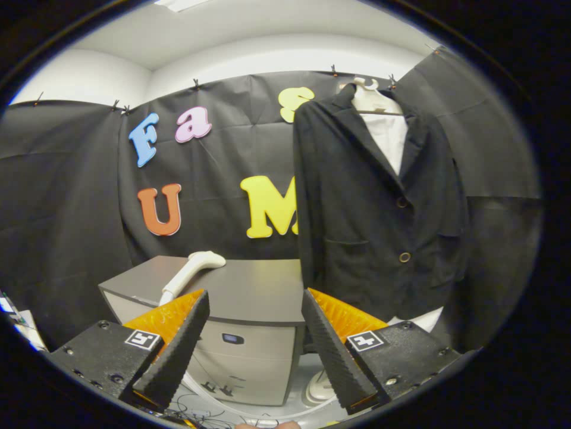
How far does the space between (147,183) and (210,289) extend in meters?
0.810

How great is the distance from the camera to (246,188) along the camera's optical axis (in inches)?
32.73

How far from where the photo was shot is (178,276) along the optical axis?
0.360 meters

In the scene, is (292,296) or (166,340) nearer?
(166,340)

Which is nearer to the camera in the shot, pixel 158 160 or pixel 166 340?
pixel 166 340

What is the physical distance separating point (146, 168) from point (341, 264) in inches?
40.93

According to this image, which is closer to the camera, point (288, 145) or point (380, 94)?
point (380, 94)

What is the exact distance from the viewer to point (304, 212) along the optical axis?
42.7cm

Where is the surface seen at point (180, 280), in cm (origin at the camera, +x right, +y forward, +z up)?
(-22.5, 34.9, -16.6)

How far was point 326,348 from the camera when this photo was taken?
78mm

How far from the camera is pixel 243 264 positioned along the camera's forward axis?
0.550 meters

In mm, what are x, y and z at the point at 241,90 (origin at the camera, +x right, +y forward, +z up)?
(-202, 775, 747)

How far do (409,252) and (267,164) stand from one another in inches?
27.20

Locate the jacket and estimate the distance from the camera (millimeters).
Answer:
(380,208), 351 millimeters

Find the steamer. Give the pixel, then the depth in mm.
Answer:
(190, 271), 401 mm

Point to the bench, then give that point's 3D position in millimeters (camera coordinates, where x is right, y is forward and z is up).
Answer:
(256, 286), at (-63, 404, -187)

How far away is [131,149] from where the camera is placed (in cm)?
78.7

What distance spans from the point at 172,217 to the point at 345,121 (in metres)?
0.883

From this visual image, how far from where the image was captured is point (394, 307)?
338 millimetres

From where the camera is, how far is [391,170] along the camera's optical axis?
0.317 m
